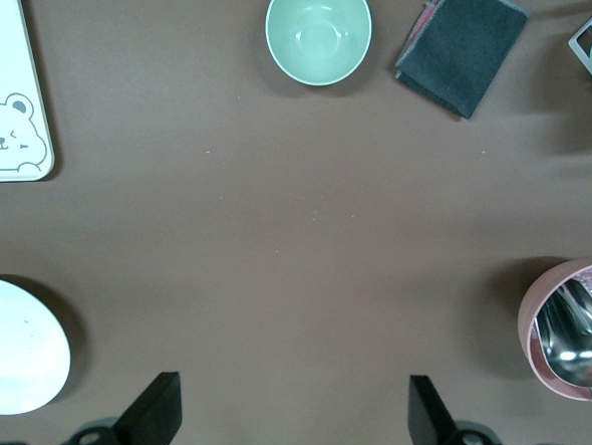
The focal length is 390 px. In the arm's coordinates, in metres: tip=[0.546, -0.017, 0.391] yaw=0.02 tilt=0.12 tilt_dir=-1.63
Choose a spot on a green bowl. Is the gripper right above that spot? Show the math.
Green bowl: at (317, 37)
Spot straight below the gripper: (315, 222)
Gap right in the image ≈ 0.008 m
Gap up in the image ≈ 0.229 m
Image right, in the arm's axes = (cos(yaw), sin(yaw)) = (cos(0.02), sin(0.02)) = (1.000, 0.020)
Image up, in the arm's axes = (-sin(yaw), cos(yaw)) = (-0.020, 1.000)
Move = gap right * image right + gap up * image up = 0.008 * (1.000, 0.020) + 0.229 * (-0.020, 1.000) = (0.003, 0.229) m
Target = tip + move = (0.546, -0.017) + (0.003, 0.229) = (0.549, 0.212) m
Distance to move = sqrt(0.003^2 + 0.229^2) = 0.229 m
Lined up (within 0.02 m)? 0.229 >= 0.02, so no
